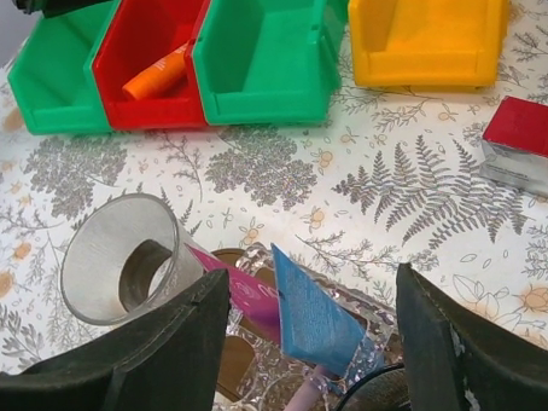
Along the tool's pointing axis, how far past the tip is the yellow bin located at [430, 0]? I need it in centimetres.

~38.7 centimetres

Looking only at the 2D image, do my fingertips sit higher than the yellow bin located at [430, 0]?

no

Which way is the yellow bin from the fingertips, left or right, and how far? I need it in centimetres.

right: 11.3 centimetres

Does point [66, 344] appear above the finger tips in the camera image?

no

